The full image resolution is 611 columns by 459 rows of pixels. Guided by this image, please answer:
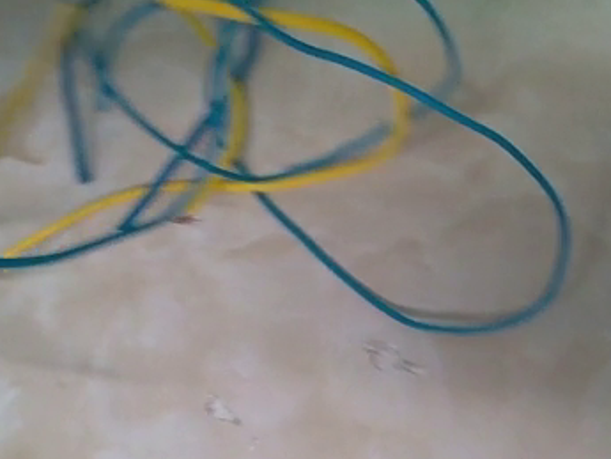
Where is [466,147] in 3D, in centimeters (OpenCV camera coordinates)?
(4.2, -2.1, 17.8)

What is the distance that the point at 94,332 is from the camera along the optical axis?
8.73 inches

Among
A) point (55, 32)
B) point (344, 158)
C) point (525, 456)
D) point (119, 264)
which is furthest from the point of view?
point (55, 32)

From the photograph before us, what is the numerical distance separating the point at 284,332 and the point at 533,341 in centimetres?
6.8

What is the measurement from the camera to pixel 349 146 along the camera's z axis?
0.633 feet

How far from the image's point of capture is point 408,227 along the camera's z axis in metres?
0.182

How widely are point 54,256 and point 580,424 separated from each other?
0.550 ft

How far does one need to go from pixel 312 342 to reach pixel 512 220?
62 millimetres

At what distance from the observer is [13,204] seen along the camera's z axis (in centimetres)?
24.5

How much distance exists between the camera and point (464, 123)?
0.587ft

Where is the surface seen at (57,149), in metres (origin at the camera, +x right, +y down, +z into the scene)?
(-0.080, -0.026, 0.240)

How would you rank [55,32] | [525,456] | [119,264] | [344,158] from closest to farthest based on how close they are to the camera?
[525,456]
[344,158]
[119,264]
[55,32]

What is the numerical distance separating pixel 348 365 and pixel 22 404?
112mm

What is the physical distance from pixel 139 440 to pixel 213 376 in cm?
3.1

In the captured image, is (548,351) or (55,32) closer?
(548,351)

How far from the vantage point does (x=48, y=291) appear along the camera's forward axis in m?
0.232

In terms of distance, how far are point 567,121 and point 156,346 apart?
0.432 ft

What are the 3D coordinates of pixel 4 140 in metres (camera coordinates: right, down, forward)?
(-0.101, -0.030, 0.251)

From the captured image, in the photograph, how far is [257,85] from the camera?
0.209m

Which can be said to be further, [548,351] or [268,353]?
[268,353]

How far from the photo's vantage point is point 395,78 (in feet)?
0.622

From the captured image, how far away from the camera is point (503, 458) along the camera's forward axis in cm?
16.1

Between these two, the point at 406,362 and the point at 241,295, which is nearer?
the point at 406,362
